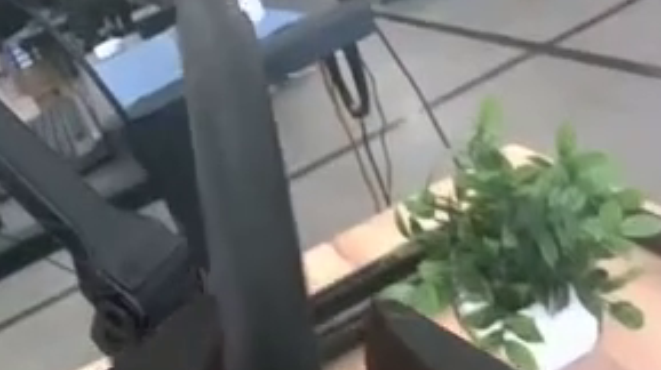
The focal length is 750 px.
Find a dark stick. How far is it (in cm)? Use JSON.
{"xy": [250, 240], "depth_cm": 8.6}
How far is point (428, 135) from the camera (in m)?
2.867
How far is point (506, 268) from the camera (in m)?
0.456
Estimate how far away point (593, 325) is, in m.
0.465
